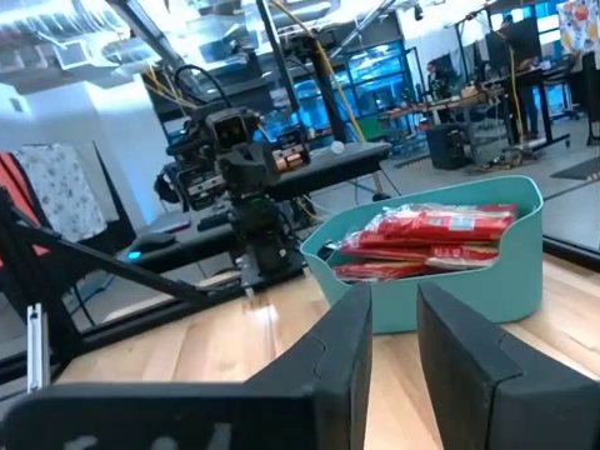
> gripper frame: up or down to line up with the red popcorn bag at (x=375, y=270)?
Down.
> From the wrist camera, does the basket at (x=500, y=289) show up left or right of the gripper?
Right.
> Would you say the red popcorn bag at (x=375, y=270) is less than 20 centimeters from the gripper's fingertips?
No.
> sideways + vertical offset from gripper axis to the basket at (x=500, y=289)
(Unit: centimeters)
13.0 centimeters to the right, 14.7 centimeters down.
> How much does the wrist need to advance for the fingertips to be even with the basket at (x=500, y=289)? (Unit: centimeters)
~26.6 centimeters.
